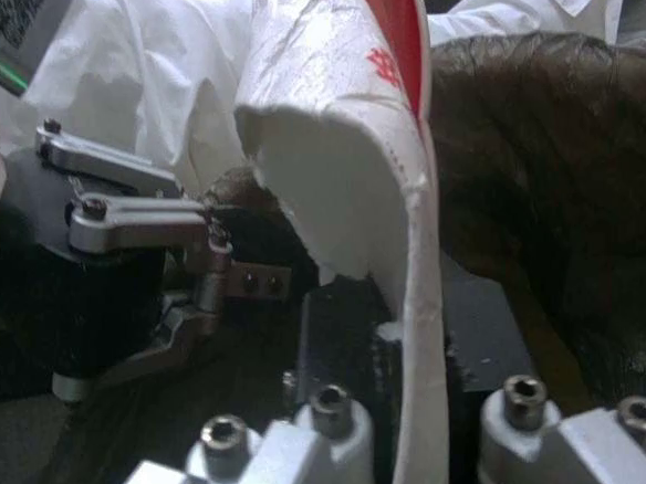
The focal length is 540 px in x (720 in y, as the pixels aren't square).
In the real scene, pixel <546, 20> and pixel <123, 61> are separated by 57.0 cm, point to point.
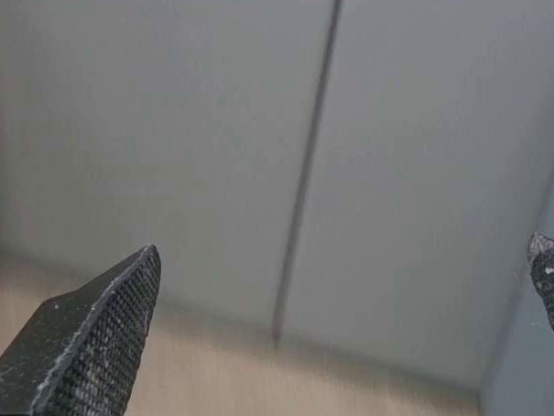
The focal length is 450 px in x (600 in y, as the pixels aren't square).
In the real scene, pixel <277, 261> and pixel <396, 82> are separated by 30.1 cm, point to point.
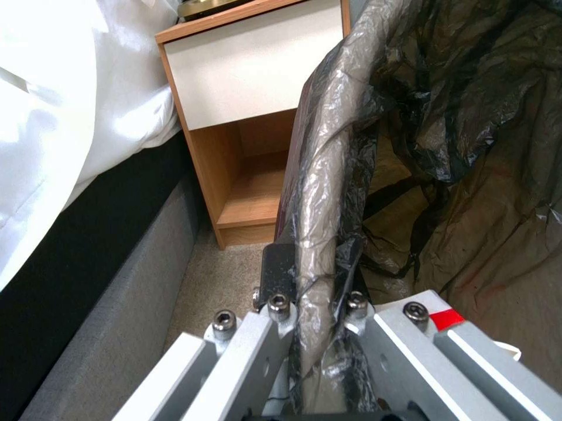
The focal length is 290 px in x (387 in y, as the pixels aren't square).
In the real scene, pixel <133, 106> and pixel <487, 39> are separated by 55.8 cm, point to point.
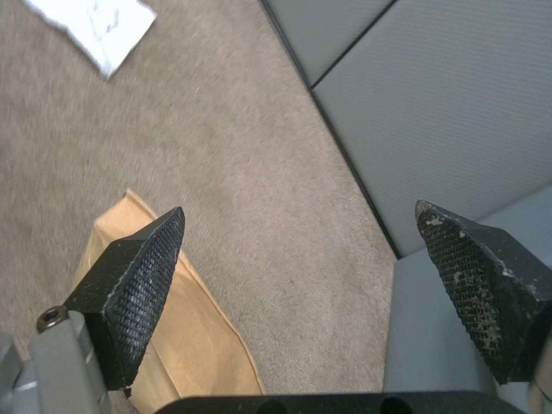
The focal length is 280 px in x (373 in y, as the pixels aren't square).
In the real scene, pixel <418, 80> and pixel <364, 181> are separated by 20.8 cm, point to point.
